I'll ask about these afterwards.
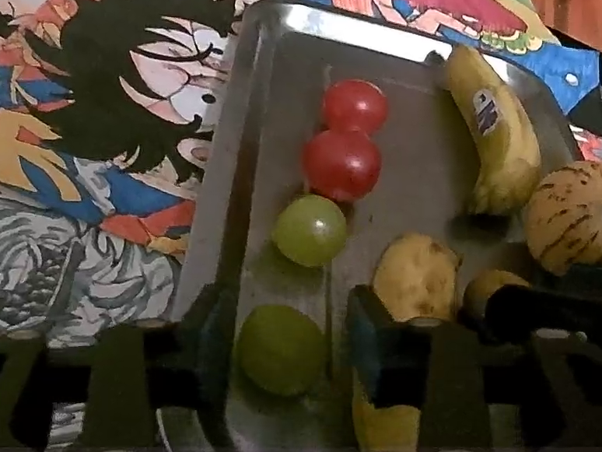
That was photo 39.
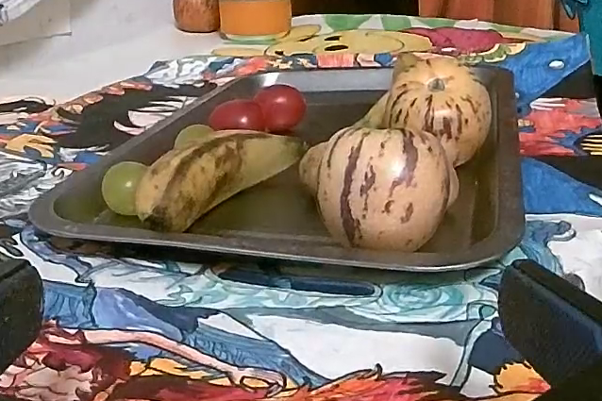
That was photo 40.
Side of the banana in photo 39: right.
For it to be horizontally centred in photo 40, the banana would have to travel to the right.
